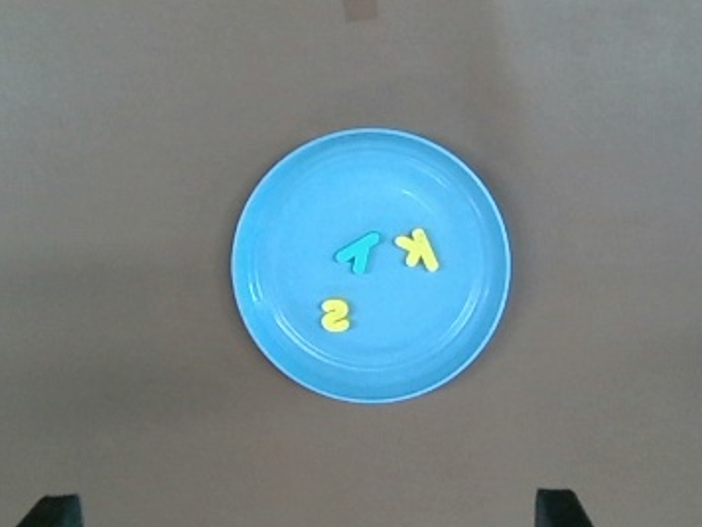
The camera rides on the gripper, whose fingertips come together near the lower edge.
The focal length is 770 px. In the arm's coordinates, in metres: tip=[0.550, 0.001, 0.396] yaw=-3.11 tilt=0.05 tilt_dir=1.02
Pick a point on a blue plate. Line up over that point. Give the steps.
Blue plate: pixel (369, 243)
Spot straight below the gripper: (362, 232)
Error right in the picture ~ 0.005 m
Error up in the picture ~ -0.008 m
Picture right, in the arm's axes = (cos(yaw), sin(yaw)) = (cos(-3.11), sin(-3.11)) = (-1.000, -0.032)
Picture up, in the arm's axes = (-sin(yaw), cos(yaw)) = (0.032, -1.000)
Move = error right * picture right + error up * picture up = 0.005 * (-1.000, -0.032) + (-0.008) * (0.032, -1.000) = (-0.005, 0.008) m
New position = tip + move = (0.550, 0.001) + (-0.005, 0.008) = (0.545, 0.009) m
Distance to move = sqrt((-0.005)**2 + 0.008**2) = 0.009 m
Lined up before the move (within 0.02 m)? 0.009 < 0.02, so yes
